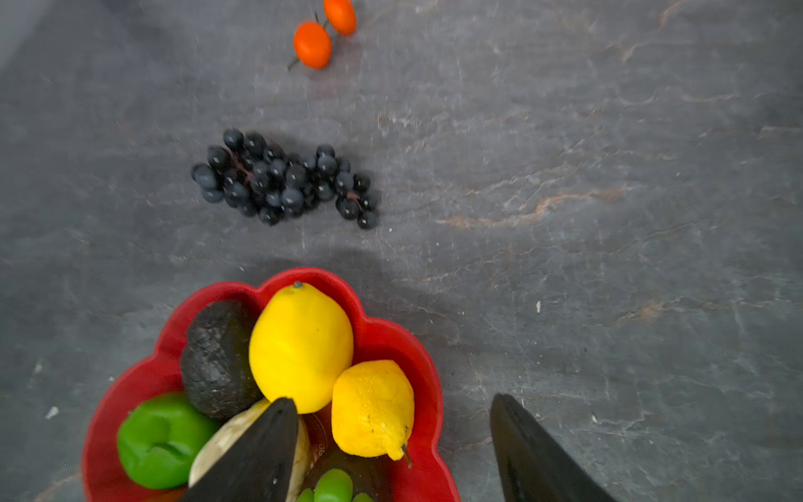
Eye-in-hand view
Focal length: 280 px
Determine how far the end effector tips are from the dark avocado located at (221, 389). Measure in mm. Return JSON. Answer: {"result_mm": 152}
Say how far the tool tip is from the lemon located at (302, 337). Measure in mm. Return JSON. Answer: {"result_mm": 99}
